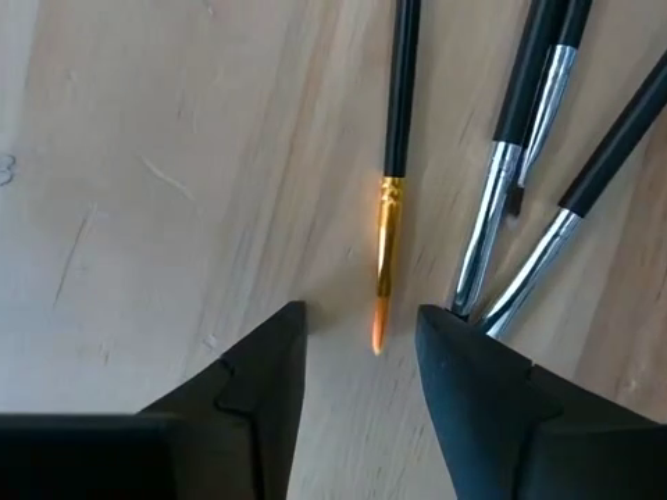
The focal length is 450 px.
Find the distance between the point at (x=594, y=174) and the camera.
Approximately 10.2 centimetres
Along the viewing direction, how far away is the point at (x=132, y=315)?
Approximately 10.2 centimetres
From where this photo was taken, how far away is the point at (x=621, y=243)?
Approximately 11.0 centimetres
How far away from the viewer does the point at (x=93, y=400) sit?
Approximately 10.6 centimetres
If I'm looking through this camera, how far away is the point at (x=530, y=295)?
Approximately 11.1 centimetres
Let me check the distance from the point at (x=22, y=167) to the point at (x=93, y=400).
Approximately 5.6 centimetres
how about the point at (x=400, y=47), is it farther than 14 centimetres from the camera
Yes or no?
No
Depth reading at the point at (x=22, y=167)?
Approximately 9.2 centimetres
